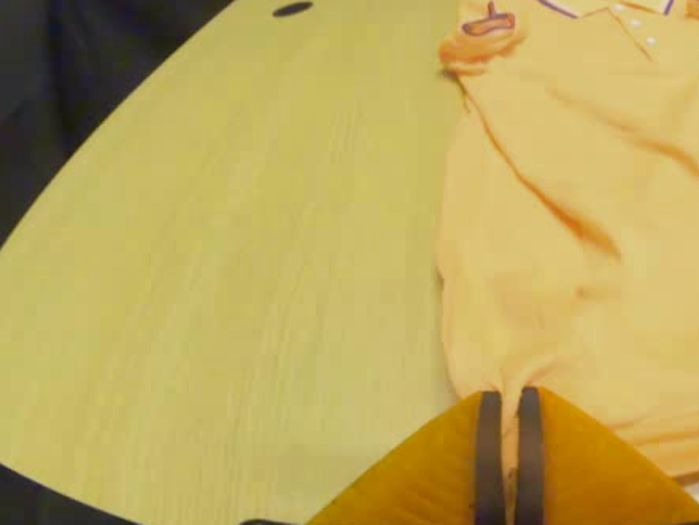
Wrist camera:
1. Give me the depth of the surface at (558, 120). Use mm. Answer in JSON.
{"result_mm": 303}
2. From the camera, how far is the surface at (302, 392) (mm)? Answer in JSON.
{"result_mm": 231}
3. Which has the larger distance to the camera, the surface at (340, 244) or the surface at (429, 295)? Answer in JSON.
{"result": "surface at (340, 244)"}
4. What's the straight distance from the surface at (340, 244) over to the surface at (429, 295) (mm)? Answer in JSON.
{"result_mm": 67}
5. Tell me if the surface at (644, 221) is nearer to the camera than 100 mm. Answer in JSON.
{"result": false}
